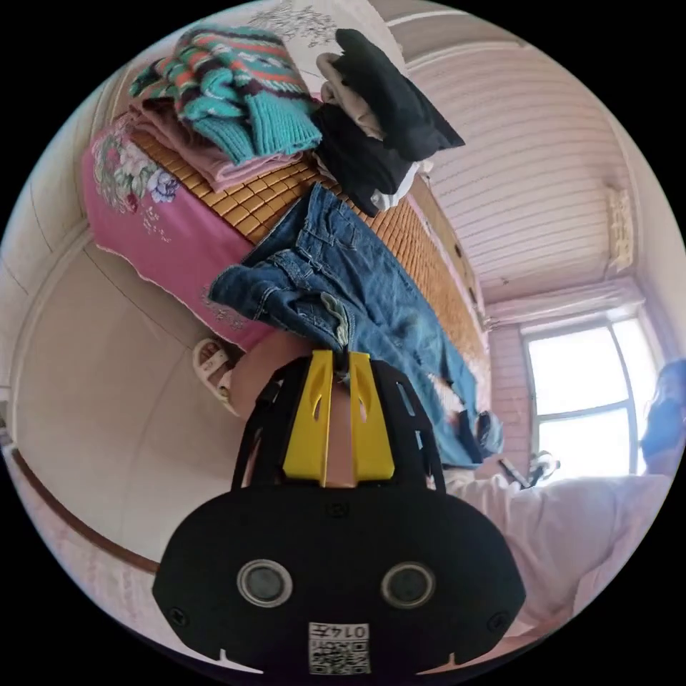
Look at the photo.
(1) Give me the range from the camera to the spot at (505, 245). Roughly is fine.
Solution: Estimated at 198cm.
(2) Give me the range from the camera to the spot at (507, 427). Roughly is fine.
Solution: Estimated at 181cm.
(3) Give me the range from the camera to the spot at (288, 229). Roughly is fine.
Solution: Estimated at 33cm.
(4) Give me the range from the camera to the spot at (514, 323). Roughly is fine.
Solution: Estimated at 243cm.
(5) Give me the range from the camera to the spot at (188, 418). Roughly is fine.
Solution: Estimated at 60cm.
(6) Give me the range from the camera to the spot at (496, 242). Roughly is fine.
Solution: Estimated at 201cm.
